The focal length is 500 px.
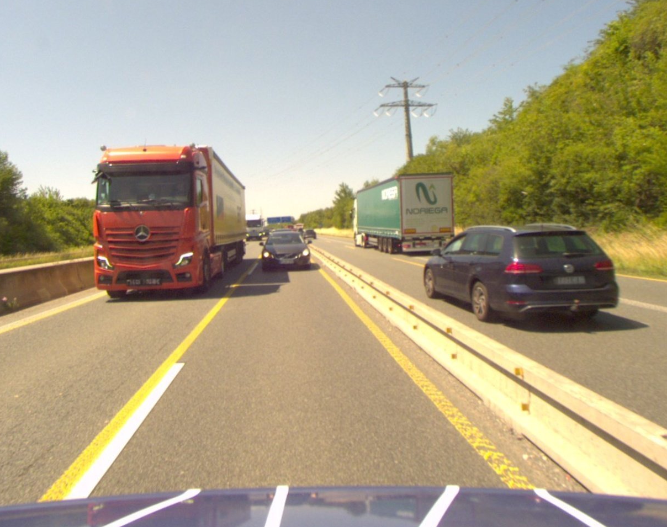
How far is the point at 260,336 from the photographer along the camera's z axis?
788 centimetres

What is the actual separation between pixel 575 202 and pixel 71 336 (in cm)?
2158

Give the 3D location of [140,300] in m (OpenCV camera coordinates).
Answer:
(-4.93, 0.93, 12.25)

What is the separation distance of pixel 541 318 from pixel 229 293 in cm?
870

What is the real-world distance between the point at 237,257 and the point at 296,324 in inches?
515

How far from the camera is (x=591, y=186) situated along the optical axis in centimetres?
2218

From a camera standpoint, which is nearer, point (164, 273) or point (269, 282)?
point (164, 273)

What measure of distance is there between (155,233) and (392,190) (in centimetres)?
1638

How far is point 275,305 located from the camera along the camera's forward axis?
10.9 m

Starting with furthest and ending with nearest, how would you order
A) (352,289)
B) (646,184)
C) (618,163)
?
(618,163) > (646,184) > (352,289)

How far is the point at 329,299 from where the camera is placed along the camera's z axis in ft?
38.7

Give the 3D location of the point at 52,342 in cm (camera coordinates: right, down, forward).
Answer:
(-461, 129, 780)

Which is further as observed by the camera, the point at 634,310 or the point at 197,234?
the point at 197,234

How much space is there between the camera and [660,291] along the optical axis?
519 cm

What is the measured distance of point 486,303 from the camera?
7.61 meters

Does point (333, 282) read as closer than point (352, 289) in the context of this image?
No

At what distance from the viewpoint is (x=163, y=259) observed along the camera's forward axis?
11179mm

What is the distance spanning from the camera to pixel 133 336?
805 centimetres

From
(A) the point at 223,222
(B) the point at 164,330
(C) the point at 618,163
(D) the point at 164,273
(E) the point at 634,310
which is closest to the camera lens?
(E) the point at 634,310

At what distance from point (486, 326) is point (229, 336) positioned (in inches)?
162

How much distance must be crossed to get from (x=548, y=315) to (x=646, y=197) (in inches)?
642

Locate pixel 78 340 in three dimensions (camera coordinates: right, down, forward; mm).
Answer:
(-4166, 1238, 7812)

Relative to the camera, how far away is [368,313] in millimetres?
9674
